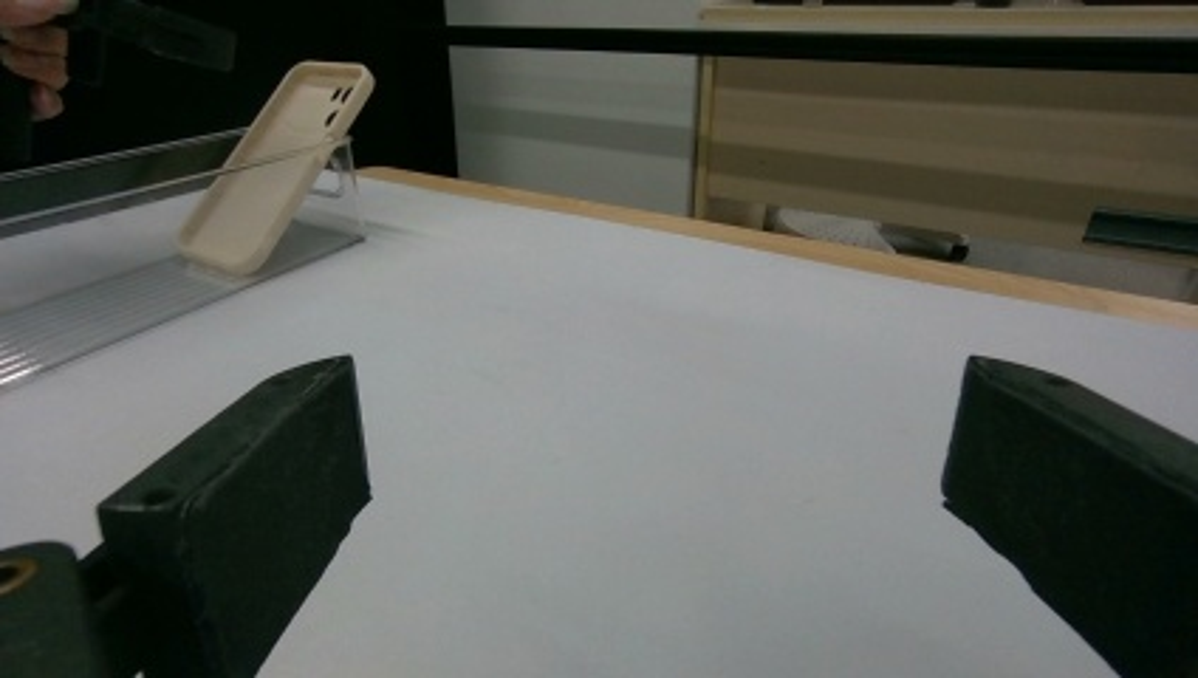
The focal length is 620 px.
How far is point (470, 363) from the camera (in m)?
0.30
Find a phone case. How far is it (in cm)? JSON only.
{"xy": [238, 218], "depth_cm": 40.1}
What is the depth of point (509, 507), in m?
0.22
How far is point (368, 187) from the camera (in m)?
0.58
